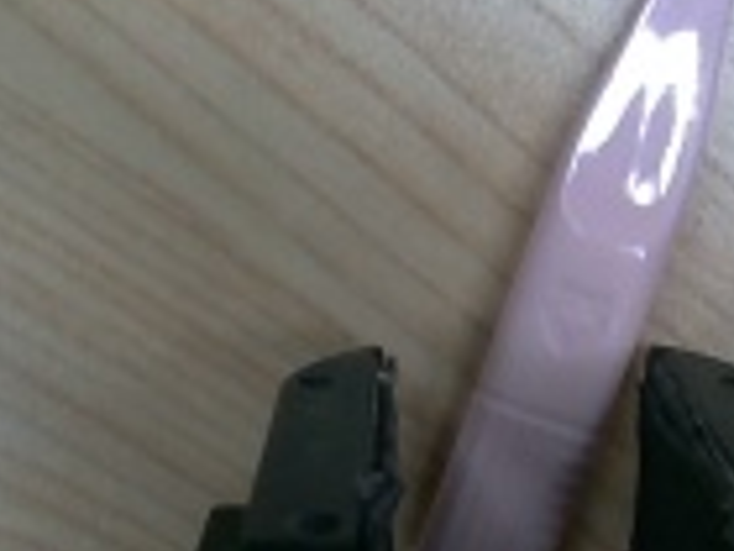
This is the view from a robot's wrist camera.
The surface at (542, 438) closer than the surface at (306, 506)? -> Nope
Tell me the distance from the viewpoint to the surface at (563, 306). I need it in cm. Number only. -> 11.1
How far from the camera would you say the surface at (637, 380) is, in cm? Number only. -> 11.2
